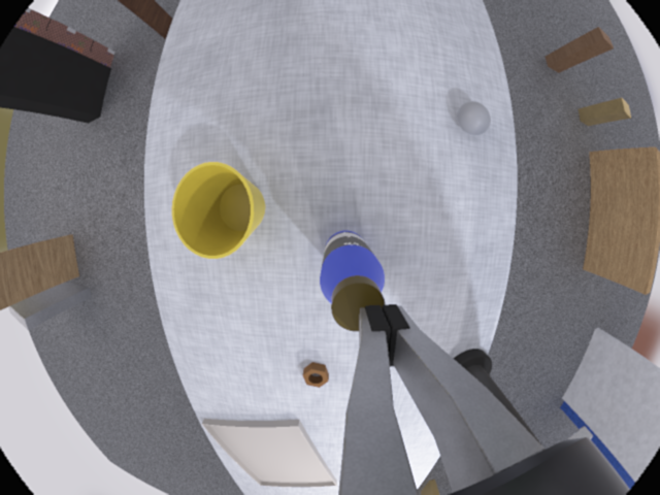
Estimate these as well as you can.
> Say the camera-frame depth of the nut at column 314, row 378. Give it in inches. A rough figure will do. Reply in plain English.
The nut at column 314, row 378 is at a depth of 12 inches.
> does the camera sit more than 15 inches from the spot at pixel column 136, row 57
yes
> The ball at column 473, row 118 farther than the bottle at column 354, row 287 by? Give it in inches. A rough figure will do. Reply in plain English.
The camera's distance to the ball at column 473, row 118 is greater than its distance to the bottle at column 354, row 287 by 3 inches.
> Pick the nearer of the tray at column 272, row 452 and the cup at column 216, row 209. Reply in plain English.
When the tray at column 272, row 452 and the cup at column 216, row 209 are compared by distance to the camera, the closer is the cup.
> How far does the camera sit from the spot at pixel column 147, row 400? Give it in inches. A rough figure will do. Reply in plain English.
The spot at pixel column 147, row 400 appears at a camera distance of 48 inches.
